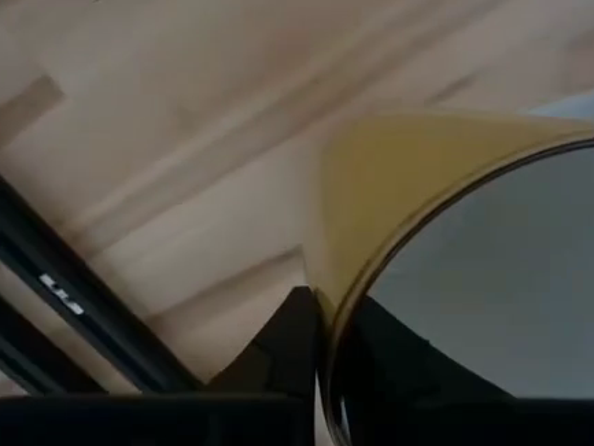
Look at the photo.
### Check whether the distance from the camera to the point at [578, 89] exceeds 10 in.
No

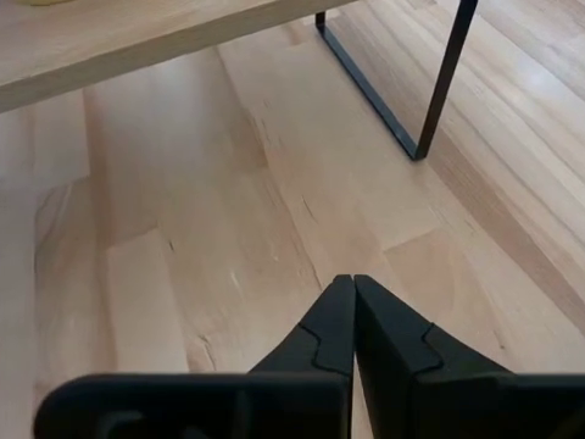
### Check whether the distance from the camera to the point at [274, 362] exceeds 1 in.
Yes

